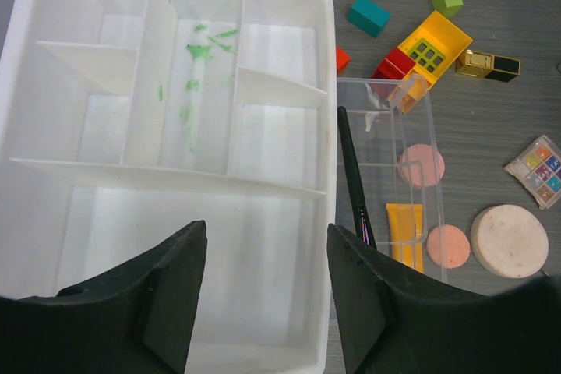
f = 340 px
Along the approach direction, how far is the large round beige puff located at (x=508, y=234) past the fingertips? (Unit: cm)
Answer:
Along the tool axis, the large round beige puff located at (x=508, y=234) sits beyond the tool tip by 13.7cm.
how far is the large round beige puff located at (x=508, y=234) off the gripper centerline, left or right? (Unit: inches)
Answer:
In the left-right direction, the large round beige puff located at (x=508, y=234) is displaced from the claw by 11.5in to the right.
